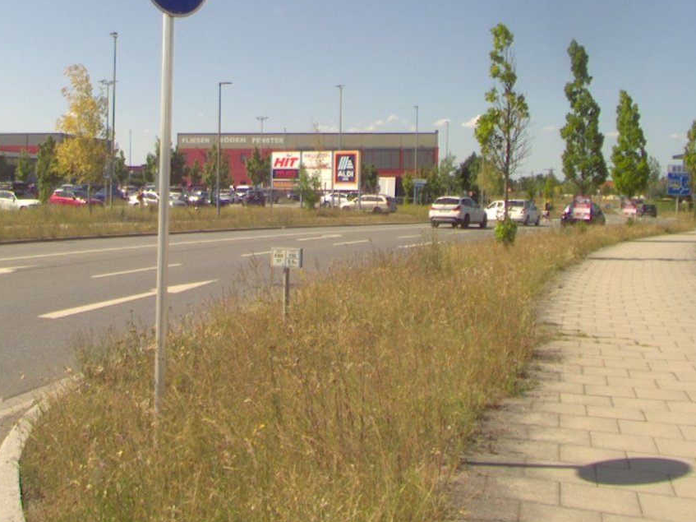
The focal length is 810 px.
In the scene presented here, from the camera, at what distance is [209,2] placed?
4.62m

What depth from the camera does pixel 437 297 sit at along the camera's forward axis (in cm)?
940

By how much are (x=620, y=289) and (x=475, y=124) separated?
795 cm

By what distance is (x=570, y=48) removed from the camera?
32.0 meters

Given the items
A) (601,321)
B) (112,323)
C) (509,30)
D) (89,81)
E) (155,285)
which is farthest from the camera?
(89,81)

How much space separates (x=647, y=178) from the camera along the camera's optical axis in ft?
136

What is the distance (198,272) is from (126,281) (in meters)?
2.06

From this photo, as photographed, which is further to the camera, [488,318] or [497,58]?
[497,58]

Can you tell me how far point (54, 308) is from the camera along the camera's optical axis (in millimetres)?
9862

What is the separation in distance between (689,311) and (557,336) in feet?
13.1

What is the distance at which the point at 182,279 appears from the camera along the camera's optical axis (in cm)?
1373

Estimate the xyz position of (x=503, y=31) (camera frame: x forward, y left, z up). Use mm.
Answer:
(20422, -3773, 5473)

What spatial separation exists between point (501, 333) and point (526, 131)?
1413 cm

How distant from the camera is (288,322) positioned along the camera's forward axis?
26.5ft

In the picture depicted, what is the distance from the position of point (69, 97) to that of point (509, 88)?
23060 millimetres

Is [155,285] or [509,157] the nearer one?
[155,285]

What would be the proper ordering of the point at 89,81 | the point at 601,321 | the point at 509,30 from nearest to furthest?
the point at 601,321 < the point at 509,30 < the point at 89,81

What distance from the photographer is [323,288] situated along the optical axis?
9.73 meters

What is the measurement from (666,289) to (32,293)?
9.97 m

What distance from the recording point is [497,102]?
2092cm

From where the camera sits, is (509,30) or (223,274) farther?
(509,30)

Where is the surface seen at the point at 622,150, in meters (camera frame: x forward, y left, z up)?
(41.99, -13.20, 5.35)

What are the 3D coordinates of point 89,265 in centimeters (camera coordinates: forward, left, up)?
(1504, 496, -12)
